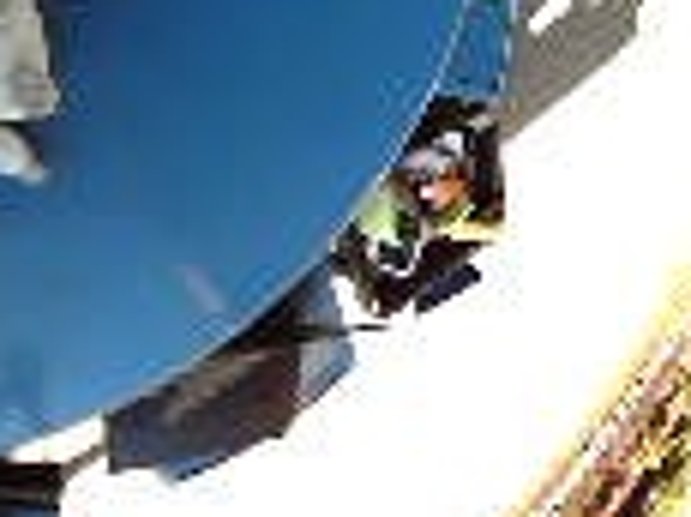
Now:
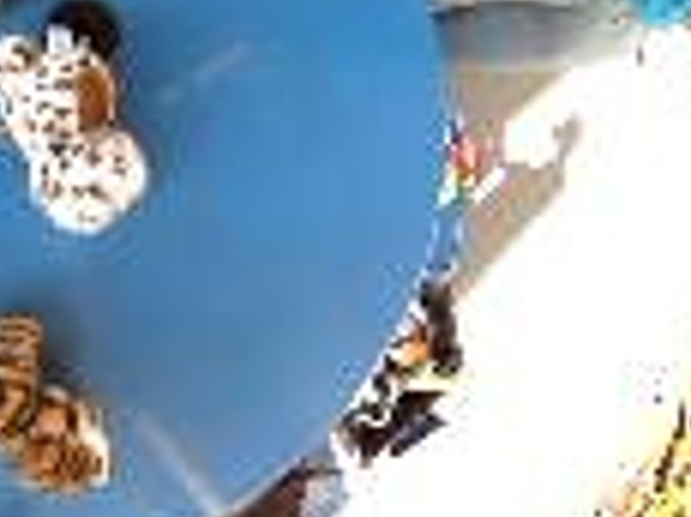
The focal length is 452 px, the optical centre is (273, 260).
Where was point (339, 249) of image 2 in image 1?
[298, 1]
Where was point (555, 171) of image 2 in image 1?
[626, 15]
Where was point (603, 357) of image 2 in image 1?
[656, 225]
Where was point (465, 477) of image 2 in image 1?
[497, 339]
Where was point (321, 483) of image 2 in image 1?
[323, 344]
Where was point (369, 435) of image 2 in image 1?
[390, 287]
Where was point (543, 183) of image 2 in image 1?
[612, 26]
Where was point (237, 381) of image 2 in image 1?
[127, 205]
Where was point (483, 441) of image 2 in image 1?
[521, 300]
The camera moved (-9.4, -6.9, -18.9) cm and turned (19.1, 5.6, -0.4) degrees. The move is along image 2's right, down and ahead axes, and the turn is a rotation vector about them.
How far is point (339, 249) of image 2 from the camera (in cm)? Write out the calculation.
In image 1: (298, 1)
Lens distortion: too large to triangulate
Estimated depth ≈ 55.0 cm
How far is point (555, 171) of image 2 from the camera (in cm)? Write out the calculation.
In image 1: (626, 15)
Lens distortion: too large to triangulate
Estimated depth ≈ 258.4 cm
